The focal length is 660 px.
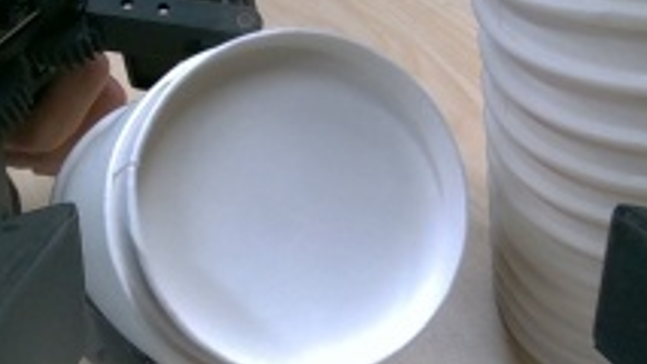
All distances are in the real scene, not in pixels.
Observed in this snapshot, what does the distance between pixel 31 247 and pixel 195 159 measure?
33 mm

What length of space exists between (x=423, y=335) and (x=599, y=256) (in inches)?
3.14

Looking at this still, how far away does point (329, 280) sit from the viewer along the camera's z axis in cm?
11.2

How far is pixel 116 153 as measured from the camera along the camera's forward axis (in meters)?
0.104

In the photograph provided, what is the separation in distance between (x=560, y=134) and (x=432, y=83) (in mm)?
184

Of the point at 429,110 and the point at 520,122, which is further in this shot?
the point at 520,122

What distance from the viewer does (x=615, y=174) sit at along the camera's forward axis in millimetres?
140

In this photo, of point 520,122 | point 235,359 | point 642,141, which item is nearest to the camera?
point 235,359

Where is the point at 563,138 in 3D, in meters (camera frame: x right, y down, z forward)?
(0.051, -0.009, 0.145)

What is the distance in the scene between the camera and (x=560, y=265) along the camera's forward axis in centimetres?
17.0

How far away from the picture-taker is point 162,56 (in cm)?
18.4

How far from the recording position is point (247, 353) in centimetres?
10.2

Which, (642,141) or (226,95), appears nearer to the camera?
(226,95)

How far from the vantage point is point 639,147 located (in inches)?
5.17

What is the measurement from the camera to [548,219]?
16.5 centimetres

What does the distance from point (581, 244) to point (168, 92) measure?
0.348ft

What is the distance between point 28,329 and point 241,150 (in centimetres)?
4.7

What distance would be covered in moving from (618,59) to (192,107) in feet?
0.251

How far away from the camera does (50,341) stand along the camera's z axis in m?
0.079

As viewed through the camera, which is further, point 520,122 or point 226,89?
point 520,122

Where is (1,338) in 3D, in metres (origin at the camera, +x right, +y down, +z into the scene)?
(-0.034, 0.016, 0.067)

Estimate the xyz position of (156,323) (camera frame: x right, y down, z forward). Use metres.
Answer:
(-0.027, 0.023, 0.103)

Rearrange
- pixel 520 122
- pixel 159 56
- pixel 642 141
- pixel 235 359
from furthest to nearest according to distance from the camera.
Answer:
pixel 159 56, pixel 520 122, pixel 642 141, pixel 235 359
